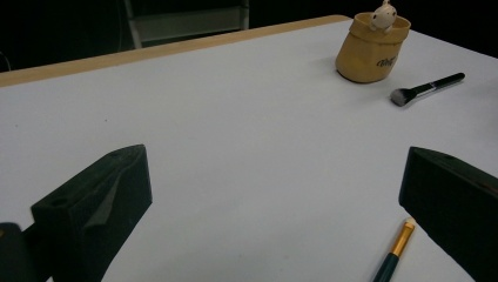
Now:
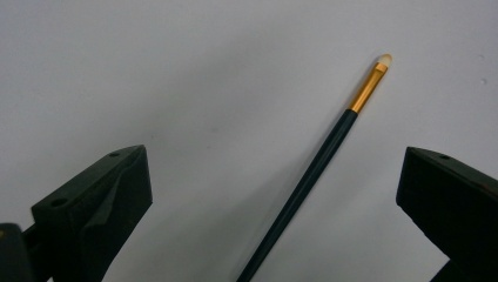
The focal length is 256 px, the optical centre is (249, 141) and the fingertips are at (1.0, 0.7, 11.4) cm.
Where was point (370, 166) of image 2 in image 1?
out of view
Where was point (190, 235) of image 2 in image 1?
out of view
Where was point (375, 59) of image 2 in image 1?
[403, 219]
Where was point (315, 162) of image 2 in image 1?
out of view
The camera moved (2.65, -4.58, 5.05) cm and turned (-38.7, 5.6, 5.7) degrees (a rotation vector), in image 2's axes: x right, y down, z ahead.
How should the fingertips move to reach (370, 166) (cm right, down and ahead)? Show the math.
In image 1: out of view, so can't triangulate
Depth by eye ≈ 14.2 cm
Right of the camera = (x - centre x) * depth / focal length = (370 - 249) * 14.2 / 256 = 6.7 cm
Down from the camera = (y - centre y) * depth / focal length = (166 - 141) * 14.2 / 256 = 1.4 cm
Offset = (right, down, depth) - fingertips = (6.7, 1.4, 14.2) - (1.0, 0.7, 11.4) = (5.7, 0.7, 2.8) cm
If I closed now, would that point be between the fingertips? no
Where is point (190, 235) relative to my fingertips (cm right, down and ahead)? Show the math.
In image 1: out of view, so can't triangulate
Depth by eye ≈ 12.7 cm
Right of the camera = (x - centre x) * depth / focal length = (190 - 249) * 12.7 / 256 = -2.9 cm
Down from the camera = (y - centre y) * depth / focal length = (235 - 141) * 12.7 / 256 = 4.7 cm
Offset = (right, down, depth) - fingertips = (-2.9, 4.7, 12.7) - (1.0, 0.7, 11.4) = (-3.9, 4.0, 1.3) cm
If I closed now, would that point be between the fingertips? no
